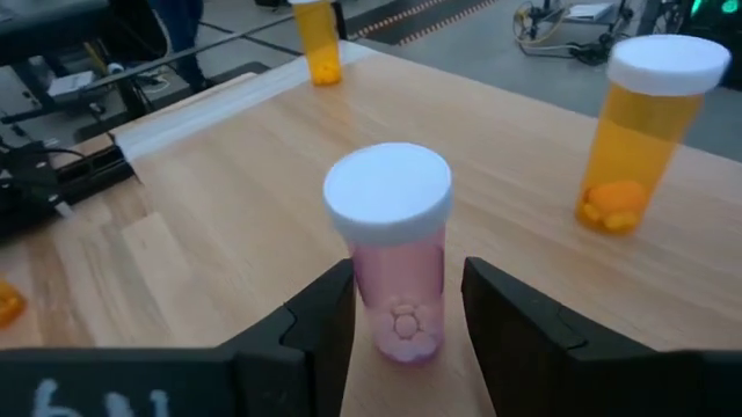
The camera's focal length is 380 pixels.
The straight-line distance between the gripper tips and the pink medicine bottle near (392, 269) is 25 millimetres.
